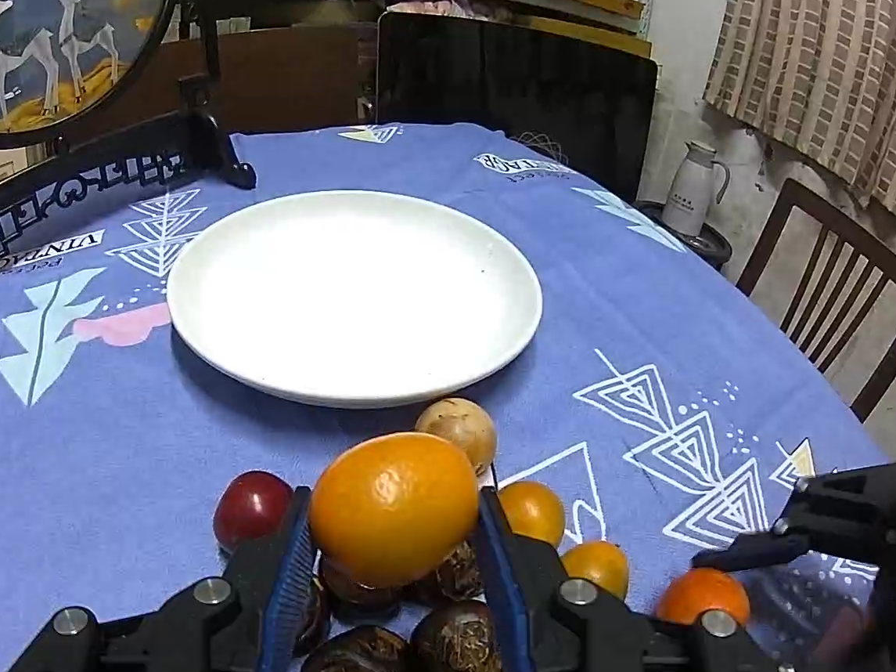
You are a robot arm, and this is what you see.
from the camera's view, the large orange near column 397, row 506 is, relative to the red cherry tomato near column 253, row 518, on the right.
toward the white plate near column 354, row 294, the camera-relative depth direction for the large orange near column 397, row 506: farther
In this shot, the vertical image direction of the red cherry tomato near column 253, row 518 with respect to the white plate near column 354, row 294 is down.
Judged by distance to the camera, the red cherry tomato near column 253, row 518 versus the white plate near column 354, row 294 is closer.
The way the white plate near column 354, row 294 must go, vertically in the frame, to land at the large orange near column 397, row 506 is down.
